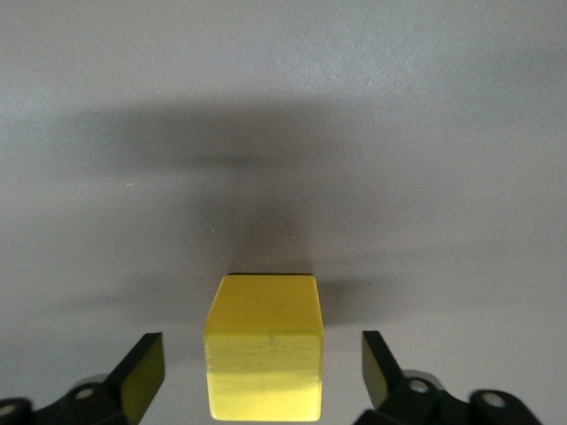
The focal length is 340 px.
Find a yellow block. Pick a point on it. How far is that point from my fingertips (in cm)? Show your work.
Where the fingertips would meet: pixel (263, 338), depth ≈ 16.4 cm
Yellow block: pixel (264, 322), depth ≈ 14.4 cm
Forward = object depth - fingertip depth = 14.4 - 16.4 = -2.0 cm
Right of the fingertips ≈ 0.2 cm
Down from the fingertips ≈ -1.4 cm
Straight-line distance = √(forward² + right² + down²) = √((-2.0)² + 0.2² + (-1.4)²) = 2.4 cm
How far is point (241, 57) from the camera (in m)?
0.152
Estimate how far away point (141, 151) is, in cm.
16.6
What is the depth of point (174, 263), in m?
0.184
